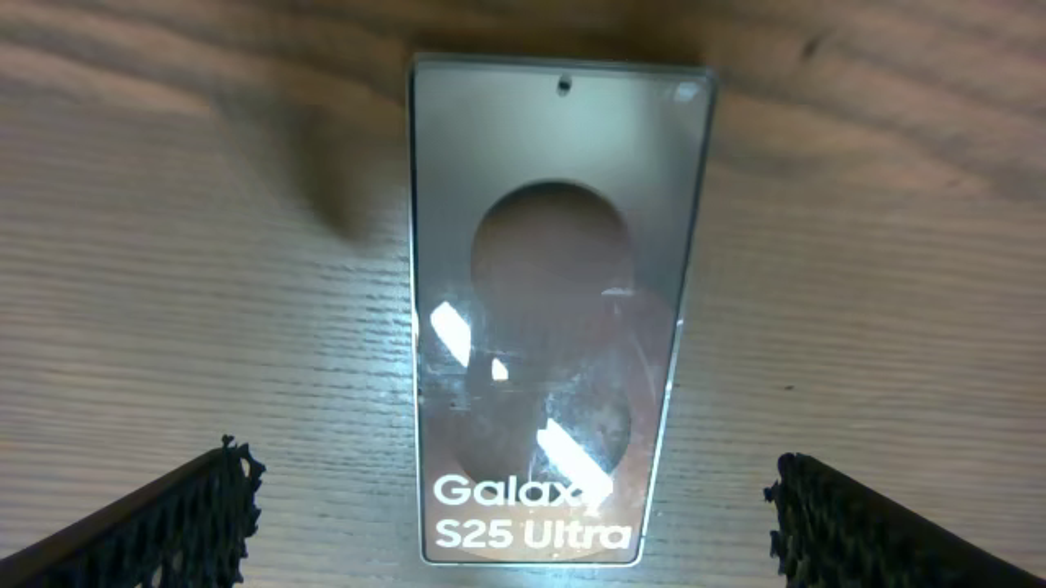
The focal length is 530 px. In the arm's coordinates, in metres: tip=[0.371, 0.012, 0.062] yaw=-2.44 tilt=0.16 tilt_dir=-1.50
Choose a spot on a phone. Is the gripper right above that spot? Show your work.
Phone: pixel (556, 245)
Spot straight below the gripper: (503, 340)
Error right in the image ≈ 0.015 m
Error up in the image ≈ 0.028 m
Image right, in the arm's axes = (cos(yaw), sin(yaw)) = (cos(-2.44), sin(-2.44)) = (-0.764, -0.645)
Image up, in the arm's axes = (-sin(yaw), cos(yaw)) = (0.645, -0.764)
Move = error right · image right + error up · image up = 0.015 · (-0.764, -0.645) + 0.028 · (0.645, -0.764) = (0.007, -0.031) m
New position = tip + move = (0.371, 0.012) + (0.007, -0.031) = (0.378, -0.019) m
Distance to move = √(0.007² + (-0.031)²) = 0.032 m
Lined up (within 0.02 m)? 0.032 ≥ 0.02, so no
